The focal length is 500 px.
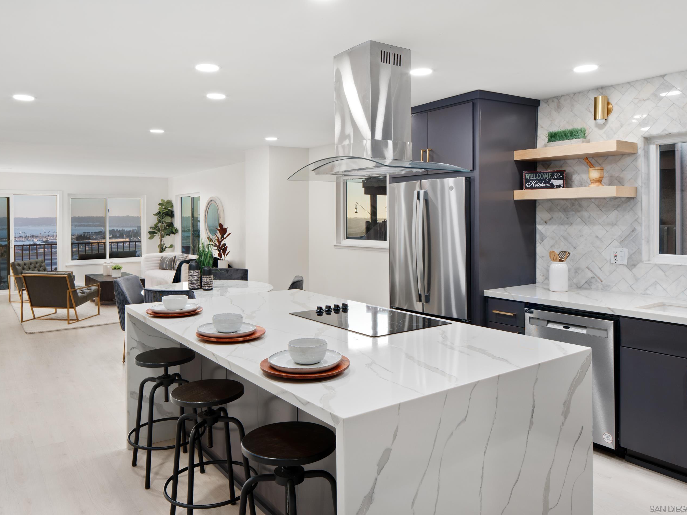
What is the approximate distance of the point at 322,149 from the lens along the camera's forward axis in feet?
21.3

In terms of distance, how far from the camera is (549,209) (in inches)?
160

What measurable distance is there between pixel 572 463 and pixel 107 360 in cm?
453

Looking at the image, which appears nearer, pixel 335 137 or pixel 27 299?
pixel 335 137

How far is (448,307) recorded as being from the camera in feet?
12.7

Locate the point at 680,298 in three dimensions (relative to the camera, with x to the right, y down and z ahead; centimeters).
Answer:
(219, 27, 333)

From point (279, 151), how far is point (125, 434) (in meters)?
4.19

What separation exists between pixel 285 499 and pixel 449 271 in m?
2.23

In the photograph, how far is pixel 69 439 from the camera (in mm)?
3206

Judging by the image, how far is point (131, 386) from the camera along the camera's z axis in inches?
121

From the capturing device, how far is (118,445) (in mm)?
3133

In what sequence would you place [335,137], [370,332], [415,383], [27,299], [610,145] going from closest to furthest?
[415,383], [370,332], [335,137], [610,145], [27,299]

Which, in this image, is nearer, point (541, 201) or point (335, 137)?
point (335, 137)

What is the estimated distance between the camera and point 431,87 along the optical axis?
3638mm

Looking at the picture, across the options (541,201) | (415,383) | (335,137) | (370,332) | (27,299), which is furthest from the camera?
(27,299)

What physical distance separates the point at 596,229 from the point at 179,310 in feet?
9.87

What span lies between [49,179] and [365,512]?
34.8ft

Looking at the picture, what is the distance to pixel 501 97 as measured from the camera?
3831mm

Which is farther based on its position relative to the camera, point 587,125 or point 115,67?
point 587,125

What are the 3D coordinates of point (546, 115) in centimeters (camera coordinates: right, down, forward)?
(162, -114, 405)

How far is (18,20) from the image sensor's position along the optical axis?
7.61 ft

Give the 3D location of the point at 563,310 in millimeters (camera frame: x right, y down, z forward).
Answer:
(1431, 345, 3302)

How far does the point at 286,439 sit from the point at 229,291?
2.78 meters
